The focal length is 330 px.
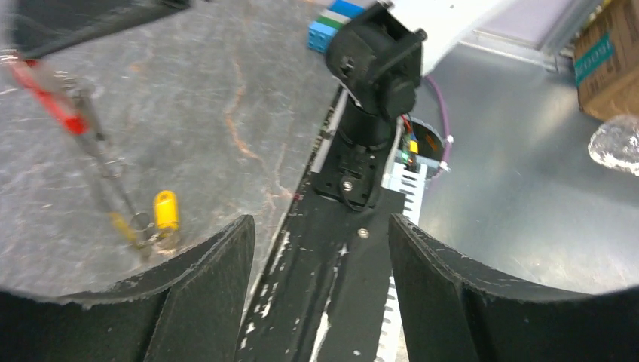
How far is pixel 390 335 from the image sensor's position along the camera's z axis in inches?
11.19

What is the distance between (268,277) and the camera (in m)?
0.302

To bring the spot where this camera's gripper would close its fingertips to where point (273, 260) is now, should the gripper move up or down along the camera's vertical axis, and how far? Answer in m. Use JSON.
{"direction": "down", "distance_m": 0.056}

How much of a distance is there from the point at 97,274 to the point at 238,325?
0.242 metres

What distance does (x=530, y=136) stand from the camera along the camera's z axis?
431 millimetres

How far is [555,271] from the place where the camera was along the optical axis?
0.331 m

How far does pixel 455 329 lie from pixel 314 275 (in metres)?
0.242

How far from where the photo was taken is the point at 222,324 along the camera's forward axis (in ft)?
0.335

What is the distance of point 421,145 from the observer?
409 millimetres

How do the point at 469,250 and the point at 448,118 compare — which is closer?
the point at 469,250

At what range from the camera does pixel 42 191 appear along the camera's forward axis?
326mm

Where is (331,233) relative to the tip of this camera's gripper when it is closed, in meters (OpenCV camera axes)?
(0.009, 0.034, 0.182)

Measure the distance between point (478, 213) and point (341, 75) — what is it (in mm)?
212

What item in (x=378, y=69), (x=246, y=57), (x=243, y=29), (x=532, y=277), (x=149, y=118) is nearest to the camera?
(x=378, y=69)

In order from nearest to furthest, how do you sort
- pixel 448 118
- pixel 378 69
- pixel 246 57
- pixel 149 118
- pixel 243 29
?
pixel 378 69, pixel 149 118, pixel 448 118, pixel 246 57, pixel 243 29

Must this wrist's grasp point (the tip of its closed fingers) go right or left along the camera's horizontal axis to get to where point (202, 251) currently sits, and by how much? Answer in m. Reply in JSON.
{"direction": "left", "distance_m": 0.036}

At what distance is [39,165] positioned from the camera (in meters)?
0.341

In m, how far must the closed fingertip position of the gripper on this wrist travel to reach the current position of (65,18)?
0.154

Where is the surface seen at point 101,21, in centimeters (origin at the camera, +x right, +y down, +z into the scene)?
(-10.6, -7.6, 15.3)

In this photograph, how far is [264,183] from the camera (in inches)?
14.01

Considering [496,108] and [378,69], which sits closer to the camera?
[378,69]

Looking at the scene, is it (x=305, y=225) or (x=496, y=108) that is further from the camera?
(x=496, y=108)

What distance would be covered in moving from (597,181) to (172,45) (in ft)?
1.942

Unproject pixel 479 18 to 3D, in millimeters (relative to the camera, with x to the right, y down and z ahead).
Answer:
(145, -153, 302)

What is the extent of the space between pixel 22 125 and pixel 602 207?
2.221ft

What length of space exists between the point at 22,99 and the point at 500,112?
23.96 inches

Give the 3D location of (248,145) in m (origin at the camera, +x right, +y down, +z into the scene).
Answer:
(-0.089, -0.043, 0.381)
